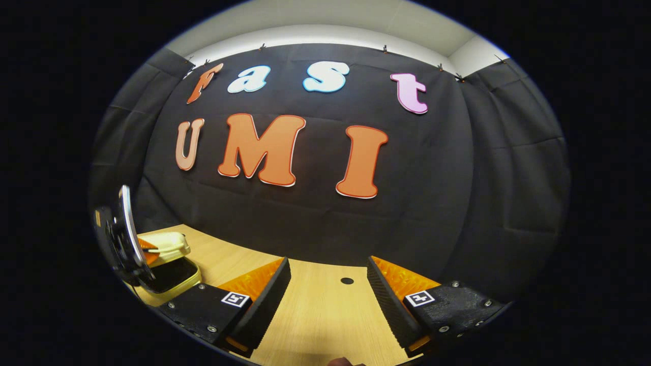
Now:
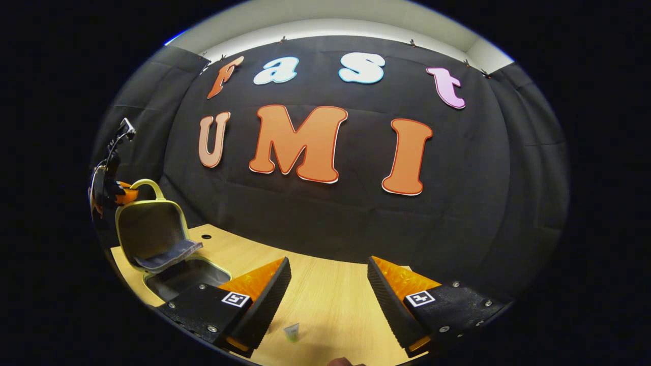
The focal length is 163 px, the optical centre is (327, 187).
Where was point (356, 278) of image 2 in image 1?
[315, 276]
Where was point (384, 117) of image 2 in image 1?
[340, 124]
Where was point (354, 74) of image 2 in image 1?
[317, 83]
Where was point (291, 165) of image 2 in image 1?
[254, 170]
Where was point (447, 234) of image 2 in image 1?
[406, 236]
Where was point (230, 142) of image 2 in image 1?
[202, 147]
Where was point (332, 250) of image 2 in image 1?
[293, 250]
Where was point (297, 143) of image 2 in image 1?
[260, 149]
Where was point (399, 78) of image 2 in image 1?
[360, 86]
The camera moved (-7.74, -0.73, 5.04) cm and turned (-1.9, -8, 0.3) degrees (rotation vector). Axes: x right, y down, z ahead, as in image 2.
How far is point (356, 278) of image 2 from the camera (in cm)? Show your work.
Same point in image 1: (315, 276)
Lens distortion: too large to triangulate
Depth ~ 54.5 cm
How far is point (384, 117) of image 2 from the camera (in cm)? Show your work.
Same point in image 1: (340, 124)
Lens distortion: too large to triangulate
Depth ~ 52.8 cm
